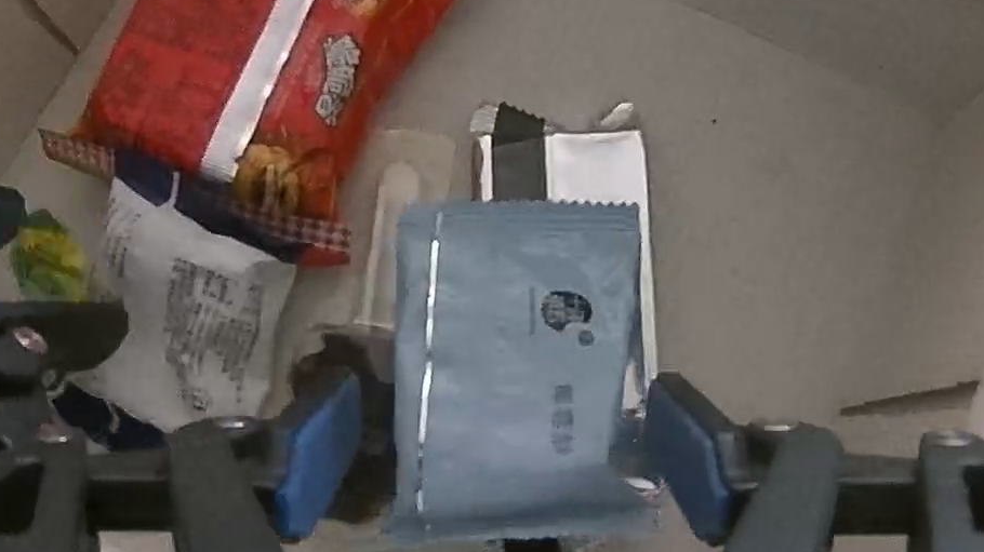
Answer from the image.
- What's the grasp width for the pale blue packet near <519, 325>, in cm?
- Probably around 5.2 centimeters.
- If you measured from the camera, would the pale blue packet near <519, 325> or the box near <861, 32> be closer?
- The pale blue packet is nearer the lens.
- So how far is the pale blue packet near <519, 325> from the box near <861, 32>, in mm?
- ~131 millimeters
